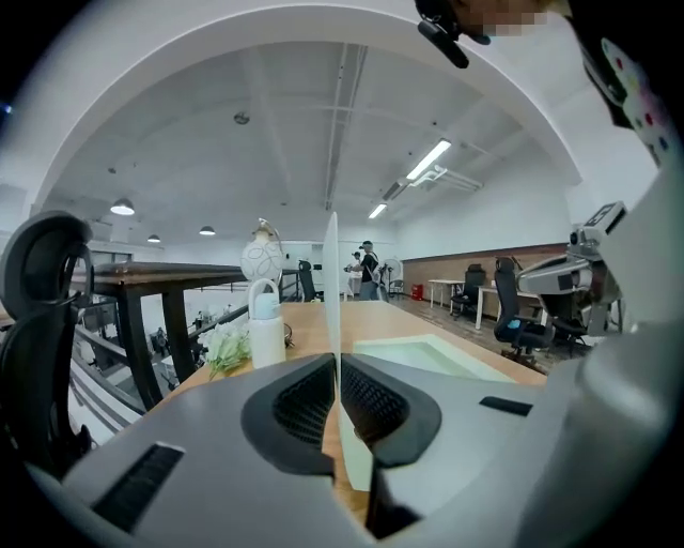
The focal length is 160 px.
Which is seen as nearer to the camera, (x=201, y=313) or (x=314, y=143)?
(x=314, y=143)

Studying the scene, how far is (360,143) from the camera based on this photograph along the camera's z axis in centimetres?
260.3

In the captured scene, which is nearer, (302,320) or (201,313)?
(302,320)

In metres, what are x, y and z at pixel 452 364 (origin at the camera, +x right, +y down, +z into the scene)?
(0.245, 0.196, 0.281)

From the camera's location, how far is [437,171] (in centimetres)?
237.8

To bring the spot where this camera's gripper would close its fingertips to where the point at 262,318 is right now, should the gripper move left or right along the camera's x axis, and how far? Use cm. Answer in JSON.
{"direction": "left", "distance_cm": 18.3}

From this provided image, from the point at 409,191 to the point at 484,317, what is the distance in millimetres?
3557

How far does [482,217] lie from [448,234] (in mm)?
1074

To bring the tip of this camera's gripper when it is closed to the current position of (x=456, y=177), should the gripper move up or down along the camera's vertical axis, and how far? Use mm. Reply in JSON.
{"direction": "up", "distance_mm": 1935}

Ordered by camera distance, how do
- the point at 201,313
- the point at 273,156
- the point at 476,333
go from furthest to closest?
the point at 201,313, the point at 273,156, the point at 476,333

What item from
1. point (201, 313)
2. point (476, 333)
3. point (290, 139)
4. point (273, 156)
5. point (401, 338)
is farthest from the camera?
point (201, 313)

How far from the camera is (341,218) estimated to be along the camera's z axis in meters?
5.74

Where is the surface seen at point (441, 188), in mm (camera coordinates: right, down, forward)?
(2647, -2212, 3478)

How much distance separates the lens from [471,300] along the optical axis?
277.9cm

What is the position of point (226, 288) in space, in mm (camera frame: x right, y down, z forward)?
(-4146, 517, 5185)

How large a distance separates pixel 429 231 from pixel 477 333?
10.720ft

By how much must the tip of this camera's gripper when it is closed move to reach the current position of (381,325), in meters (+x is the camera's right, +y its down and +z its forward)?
(0.175, 0.174, 0.570)

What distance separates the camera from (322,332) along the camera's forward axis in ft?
2.02

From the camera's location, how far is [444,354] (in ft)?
1.02

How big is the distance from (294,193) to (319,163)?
1623mm

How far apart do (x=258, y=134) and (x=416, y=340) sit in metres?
3.73

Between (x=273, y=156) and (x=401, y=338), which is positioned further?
(x=273, y=156)

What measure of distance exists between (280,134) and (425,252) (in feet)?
15.79

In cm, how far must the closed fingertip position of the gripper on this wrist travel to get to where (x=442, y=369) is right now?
34.2

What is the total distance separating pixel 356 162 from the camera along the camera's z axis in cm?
318.3

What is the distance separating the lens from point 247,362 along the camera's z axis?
356mm

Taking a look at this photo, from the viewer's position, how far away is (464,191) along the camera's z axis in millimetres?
2984
